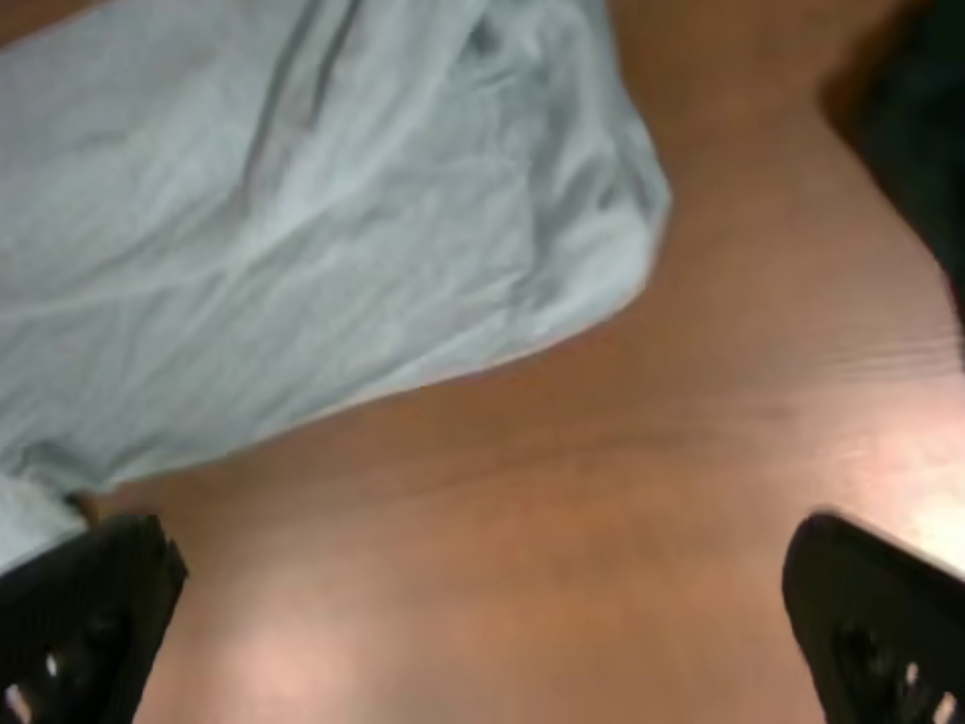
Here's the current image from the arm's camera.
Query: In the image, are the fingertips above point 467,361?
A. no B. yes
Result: A.
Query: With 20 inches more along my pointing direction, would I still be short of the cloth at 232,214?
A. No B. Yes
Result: A.
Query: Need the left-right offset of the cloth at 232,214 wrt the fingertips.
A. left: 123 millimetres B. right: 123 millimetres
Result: A.
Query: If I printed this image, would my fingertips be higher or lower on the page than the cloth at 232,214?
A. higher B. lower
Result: B.
